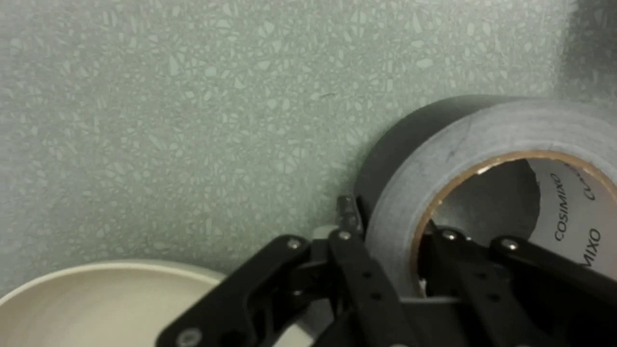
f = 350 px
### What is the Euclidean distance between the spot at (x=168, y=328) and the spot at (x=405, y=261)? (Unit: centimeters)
8.8 centimeters.

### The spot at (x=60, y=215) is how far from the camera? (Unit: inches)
8.4 inches.

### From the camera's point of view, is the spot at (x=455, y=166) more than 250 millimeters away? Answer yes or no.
No.

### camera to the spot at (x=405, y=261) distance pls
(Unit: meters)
0.138 meters.

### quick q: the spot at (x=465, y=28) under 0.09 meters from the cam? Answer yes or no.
No.

